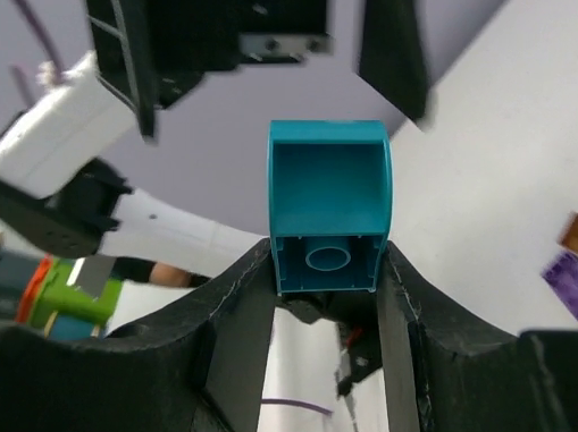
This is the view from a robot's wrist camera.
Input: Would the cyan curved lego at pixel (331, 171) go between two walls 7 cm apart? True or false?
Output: True.
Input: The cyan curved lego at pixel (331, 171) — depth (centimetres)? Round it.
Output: It's roughly 13 cm from the lens.
